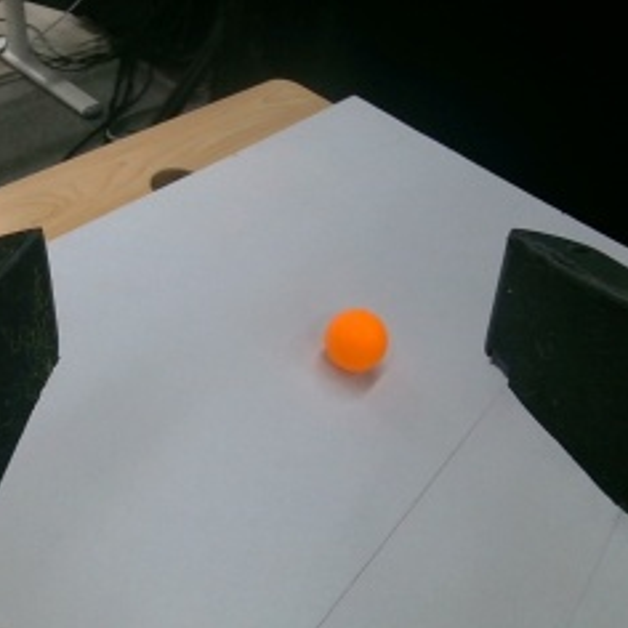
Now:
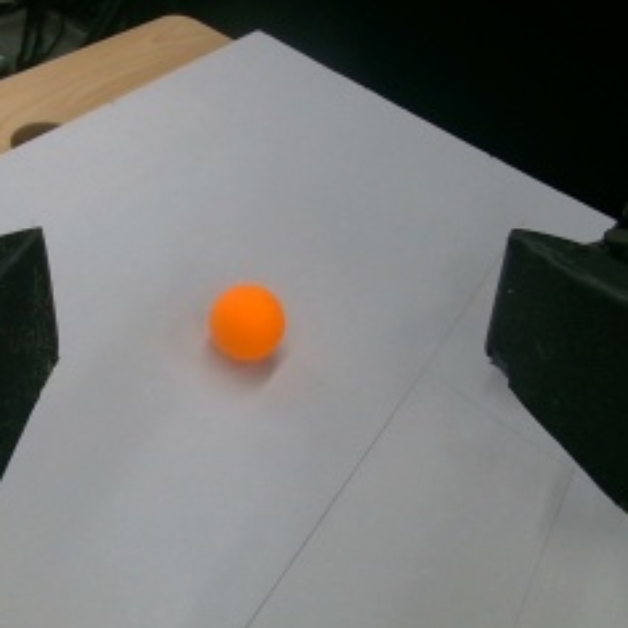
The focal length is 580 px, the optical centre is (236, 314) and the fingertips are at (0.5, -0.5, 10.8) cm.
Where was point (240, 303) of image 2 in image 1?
[351, 324]
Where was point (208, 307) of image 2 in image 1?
[323, 326]
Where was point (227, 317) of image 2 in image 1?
[339, 335]
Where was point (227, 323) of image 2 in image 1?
[339, 339]
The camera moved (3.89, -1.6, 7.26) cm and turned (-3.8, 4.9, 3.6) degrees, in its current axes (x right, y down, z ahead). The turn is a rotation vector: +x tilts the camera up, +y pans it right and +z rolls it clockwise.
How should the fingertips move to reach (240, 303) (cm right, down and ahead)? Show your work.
Match in image 1: (351, 324)
Lens distortion: small
Corrected for the turn = (351, 324) rotated by (3.8, -4.9, -3.6) degrees = (300, 280)
Disparity in x = 300 - 240 = 60 px
Pixels from centre = 300 - 236 = 64 px
Depth = (focal length * move right - pixels from centre * move ahead) / disparity = (580 * 3.89 - 64 * 7.26) / 60 = (2256.2 - 464.64) / 60 = 1791.56 / 60 = 29.9 cm
Right of the camera = (x - centre x) * depth / focal length = (240 - 236) * 29.9 / 580 = 0.2 cm
Down from the camera = (y - centre y) * depth / focal length = (303 - 314) * 29.9 / 580 = -0.6 cm
Offset = (right, down, depth) - fingertips = (0.2, -0.6, 29.9) - (0.5, -0.5, 10.8) = (-0.3, -0.1, 19.1) cm
Between the fingers? no
